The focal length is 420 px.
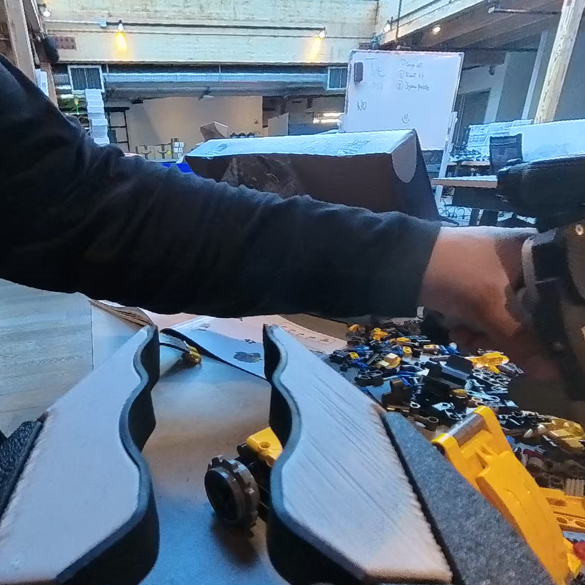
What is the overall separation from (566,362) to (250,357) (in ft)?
0.82

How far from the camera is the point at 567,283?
25.7 centimetres

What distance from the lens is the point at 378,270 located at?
12.24 inches

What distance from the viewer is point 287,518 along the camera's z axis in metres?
0.07

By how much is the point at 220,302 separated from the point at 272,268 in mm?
53

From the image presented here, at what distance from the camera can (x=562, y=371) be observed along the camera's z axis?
0.862 feet

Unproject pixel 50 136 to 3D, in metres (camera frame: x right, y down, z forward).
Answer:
(-0.186, -0.115, 0.315)

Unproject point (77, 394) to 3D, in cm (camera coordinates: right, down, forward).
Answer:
(-5.2, 2.5, 9.0)

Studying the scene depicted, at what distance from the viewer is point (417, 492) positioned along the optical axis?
0.251ft

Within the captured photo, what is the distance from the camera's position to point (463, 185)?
2.49 meters

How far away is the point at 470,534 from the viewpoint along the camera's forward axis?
69mm

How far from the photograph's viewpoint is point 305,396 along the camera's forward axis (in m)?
0.10

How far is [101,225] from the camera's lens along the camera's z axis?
32.8 cm

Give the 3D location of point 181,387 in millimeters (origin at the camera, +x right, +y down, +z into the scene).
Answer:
(-102, 87, 354)
